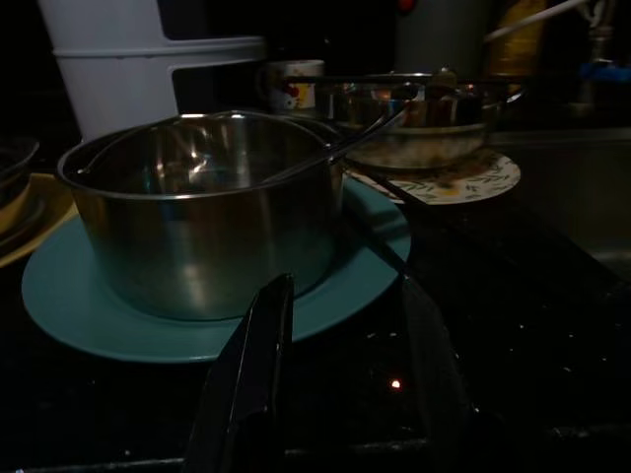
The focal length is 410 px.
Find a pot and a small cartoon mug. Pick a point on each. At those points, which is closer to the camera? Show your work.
Pot: pixel (187, 232), depth ≈ 16.9 cm
Small cartoon mug: pixel (286, 98), depth ≈ 55.1 cm
Compare the depths: 16.9 < 55.1
Closer: pot
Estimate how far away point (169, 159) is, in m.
0.267
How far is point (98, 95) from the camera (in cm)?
41.3
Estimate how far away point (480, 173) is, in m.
0.355
